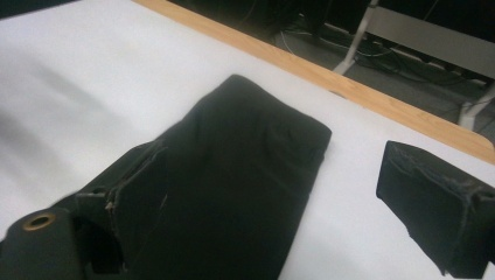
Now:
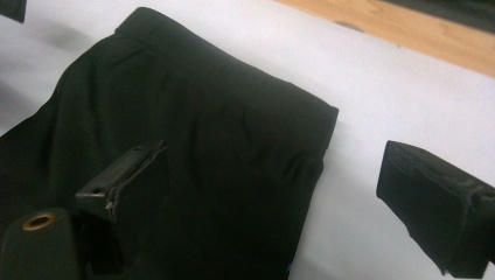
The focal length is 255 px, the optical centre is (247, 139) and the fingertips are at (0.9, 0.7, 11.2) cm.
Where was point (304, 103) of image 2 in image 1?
[317, 125]
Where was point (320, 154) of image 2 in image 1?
[324, 150]
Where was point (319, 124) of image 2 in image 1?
[322, 134]
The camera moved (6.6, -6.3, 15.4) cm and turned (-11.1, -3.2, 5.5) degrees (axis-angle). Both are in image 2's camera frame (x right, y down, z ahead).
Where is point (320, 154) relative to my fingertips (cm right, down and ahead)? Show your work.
Match in image 1: (324, 150)
Lens distortion: small
With the camera's turn undone = (324, 150) rotated by (11.1, 3.2, -5.5) degrees = (339, 92)
Shift in y = 92 - 154 = -62 px
Pixels from centre = 92 - 139 = -47 px
Depth = (focal length × move down - pixels from centre × move ahead) / shift = (255 × (-6.3) - (-47) × 15.4) / (-62) = (-1606.5 - (-723.8)) / (-62) = -882.7 / (-62) = 14.2 cm
Right of the camera = (x - centre x) × depth / focal length = (320 - 247) × 14.2 / 255 = 4.1 cm
Down from the camera = (y - centre y) × depth / focal length = (154 - 139) × 14.2 / 255 = 0.8 cm
From the fingertips = (right, down, depth) - fingertips = (4.1, 0.8, 14.2) - (0.9, 0.7, 11.2) = (3.2, 0.1, 3.0) cm
Between the fingers? no
